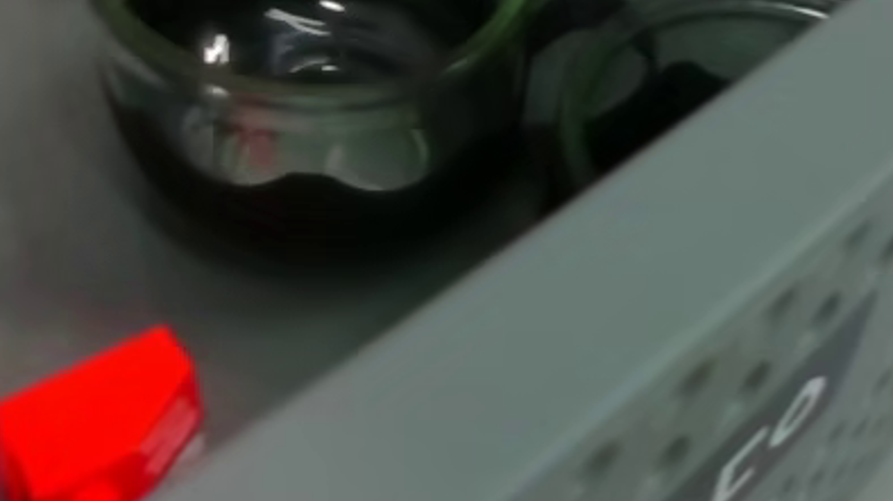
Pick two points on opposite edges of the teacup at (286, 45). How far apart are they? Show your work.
True size ~ 6.7 cm
Endpoints: (103, 45), (524, 45)
Size in the image = 524 - 103 = 421 px
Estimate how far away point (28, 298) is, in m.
0.245
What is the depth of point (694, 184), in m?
0.071
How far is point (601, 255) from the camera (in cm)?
6.8
